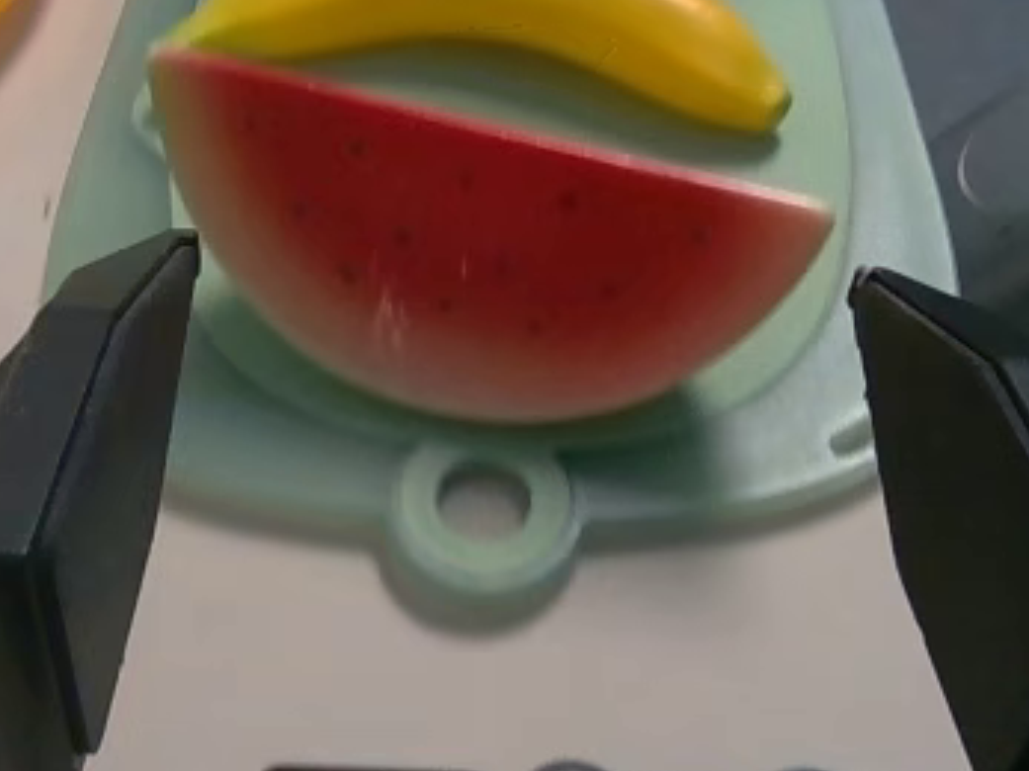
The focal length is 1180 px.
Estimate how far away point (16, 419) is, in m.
0.090
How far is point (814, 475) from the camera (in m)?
0.240
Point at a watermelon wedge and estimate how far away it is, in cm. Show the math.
Pixel: (470, 268)
Edges: (181, 197), (740, 334)
Span in the image = √((740 - 181)² + (334 - 197)²) = 576 px
Actual span ≈ 11.4 cm
Depth = focal length × actual span / span in the image = 1180 × 11.4 / 576 = 23.4 cm
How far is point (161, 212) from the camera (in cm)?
29.7
